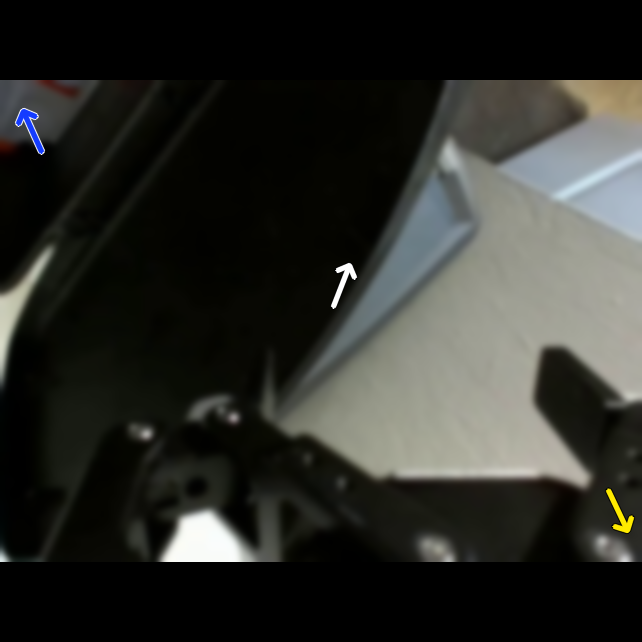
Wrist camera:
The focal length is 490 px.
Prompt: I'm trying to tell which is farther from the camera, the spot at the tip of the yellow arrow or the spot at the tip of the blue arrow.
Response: spot at the tip of the blue arrow

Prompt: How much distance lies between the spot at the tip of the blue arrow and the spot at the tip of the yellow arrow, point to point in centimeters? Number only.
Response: 77.2

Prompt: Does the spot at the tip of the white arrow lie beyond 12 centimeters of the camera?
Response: yes

